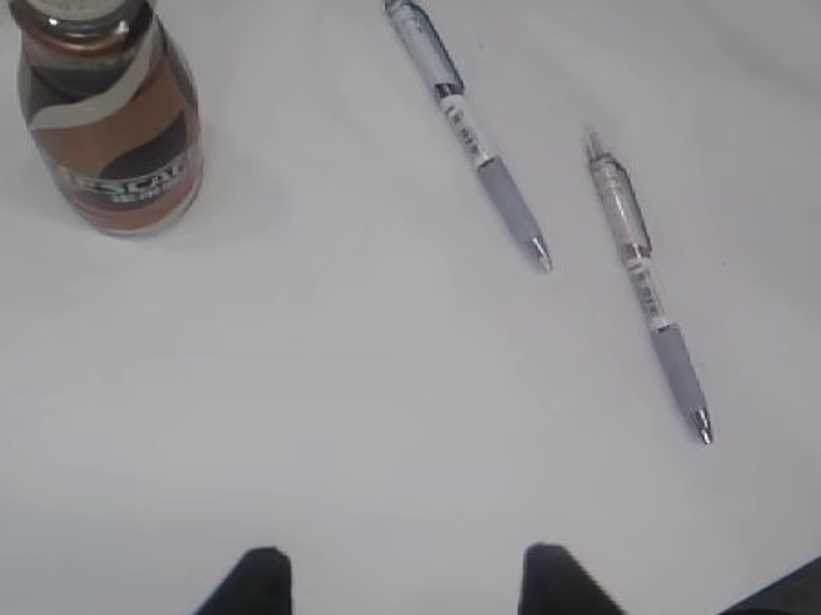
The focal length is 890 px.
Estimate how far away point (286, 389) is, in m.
0.37
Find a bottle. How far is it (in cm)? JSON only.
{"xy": [106, 80], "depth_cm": 26.0}
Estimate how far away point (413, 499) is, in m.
0.38
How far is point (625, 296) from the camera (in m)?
0.41
